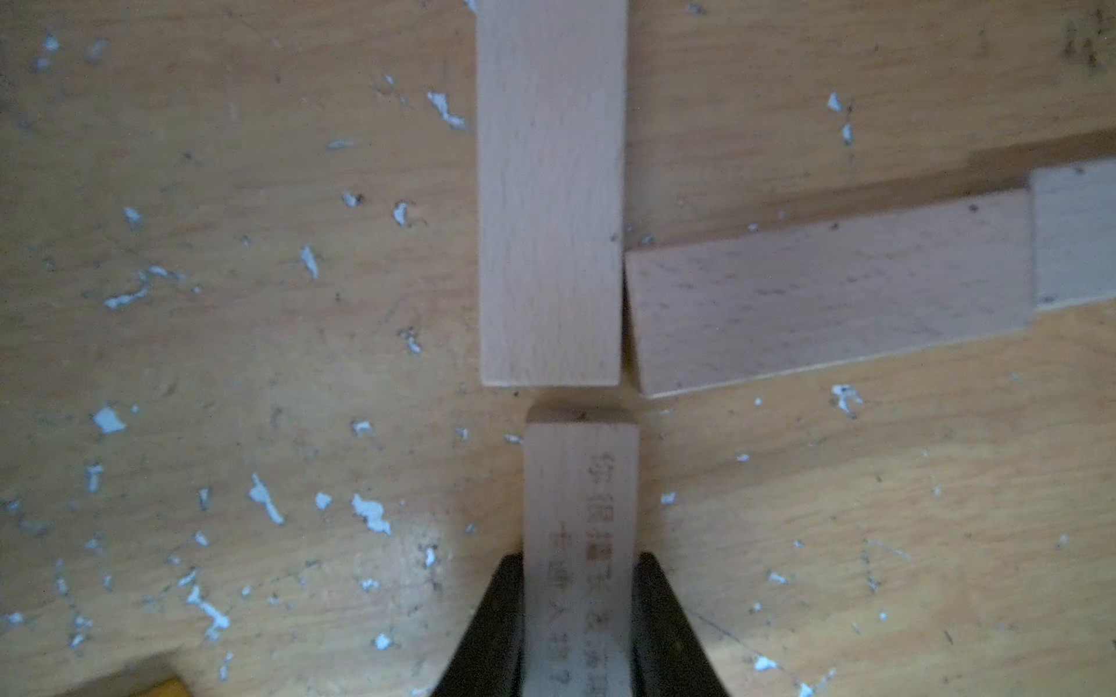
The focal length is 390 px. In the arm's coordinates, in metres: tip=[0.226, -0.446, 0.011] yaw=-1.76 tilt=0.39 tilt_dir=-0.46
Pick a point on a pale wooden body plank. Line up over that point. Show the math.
Pale wooden body plank: at (826, 303)
Spot straight below the gripper: (571, 574)
Error right in the image ≈ 0.052 m
Error up in the image ≈ 0.061 m
Image right, in the arm's axes = (cos(yaw), sin(yaw)) = (cos(-1.76), sin(-1.76)) = (-0.188, -0.982)
Image up, in the arm's axes = (-sin(yaw), cos(yaw)) = (0.982, -0.188)
Move = error right * image right + error up * image up = 0.052 * (-0.188, -0.982) + 0.061 * (0.982, -0.188) = (0.050, -0.063) m
Goal = tip + move = (0.226, -0.446) + (0.050, -0.063) = (0.276, -0.509) m
Distance to move = sqrt(0.050^2 + (-0.063)^2) = 0.080 m
Lined up already (within 0.02 m)? 0.080 >= 0.02, so no
